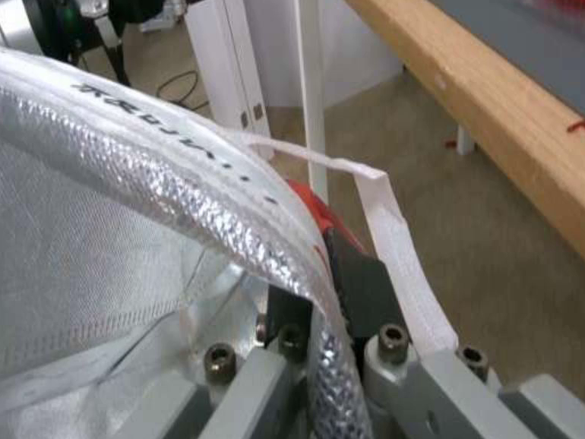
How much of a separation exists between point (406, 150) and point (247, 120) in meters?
0.55

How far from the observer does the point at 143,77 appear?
1878 mm

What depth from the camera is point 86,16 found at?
1.020ft

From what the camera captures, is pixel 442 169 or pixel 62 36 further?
pixel 442 169

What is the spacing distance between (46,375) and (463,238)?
105.0 cm

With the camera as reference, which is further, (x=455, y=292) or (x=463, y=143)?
(x=463, y=143)

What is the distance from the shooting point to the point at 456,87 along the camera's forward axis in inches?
9.29

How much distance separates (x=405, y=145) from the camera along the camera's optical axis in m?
1.28

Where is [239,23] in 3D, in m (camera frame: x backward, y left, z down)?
(-1.142, 0.162, -0.449)

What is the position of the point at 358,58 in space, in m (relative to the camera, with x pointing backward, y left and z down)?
(-1.425, -0.254, -0.460)

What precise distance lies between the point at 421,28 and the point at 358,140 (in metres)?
1.07

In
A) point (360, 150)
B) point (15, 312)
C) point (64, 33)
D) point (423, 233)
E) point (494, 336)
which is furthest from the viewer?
point (360, 150)

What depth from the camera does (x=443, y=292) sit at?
0.95 meters

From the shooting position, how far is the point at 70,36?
318 mm

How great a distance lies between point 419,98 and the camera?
4.618ft

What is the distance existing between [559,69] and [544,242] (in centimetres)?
91.7

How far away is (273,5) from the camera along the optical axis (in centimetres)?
130.0

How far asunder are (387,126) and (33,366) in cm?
131.4

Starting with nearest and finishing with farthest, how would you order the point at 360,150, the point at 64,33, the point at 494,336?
the point at 64,33 < the point at 494,336 < the point at 360,150

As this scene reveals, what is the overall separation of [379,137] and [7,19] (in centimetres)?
117.5

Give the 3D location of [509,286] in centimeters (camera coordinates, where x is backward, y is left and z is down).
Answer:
(-92.8, -55.0, 12.9)

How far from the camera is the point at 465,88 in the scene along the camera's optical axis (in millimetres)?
230

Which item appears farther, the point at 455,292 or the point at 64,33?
the point at 455,292
